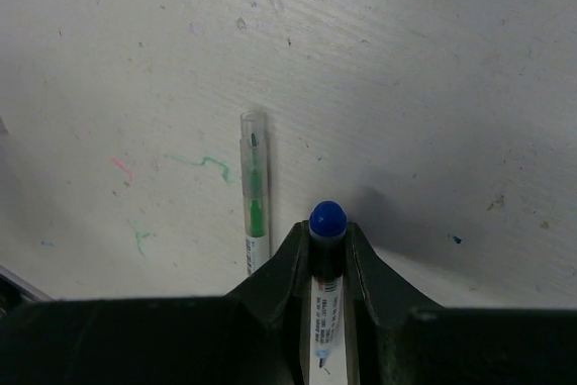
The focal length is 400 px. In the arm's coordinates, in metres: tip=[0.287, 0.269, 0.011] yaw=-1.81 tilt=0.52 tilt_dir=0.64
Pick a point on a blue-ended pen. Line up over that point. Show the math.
Blue-ended pen: pixel (326, 216)
Spot straight below the gripper: (328, 208)
Offset right in the picture ≈ 0.010 m
Offset up in the picture ≈ 0.016 m, after correcting for the viewing angle (in raw pixels, the point is below the landing spot)
Picture right, in the arm's axes = (cos(yaw), sin(yaw)) = (cos(-1.81), sin(-1.81)) = (-0.237, -0.972)
Picture up, in the arm's axes = (-sin(yaw), cos(yaw)) = (0.972, -0.237)
Move = offset right * picture right + offset up * picture up = 0.010 * (-0.237, -0.972) + 0.016 * (0.972, -0.237) = (0.013, -0.014) m
Target = tip + move = (0.287, 0.269) + (0.013, -0.014) = (0.300, 0.255) m
Length of the move = sqrt(0.013^2 + (-0.014)^2) = 0.019 m
Lined up before the move (within 0.02 m)? 0.019 < 0.02, so yes
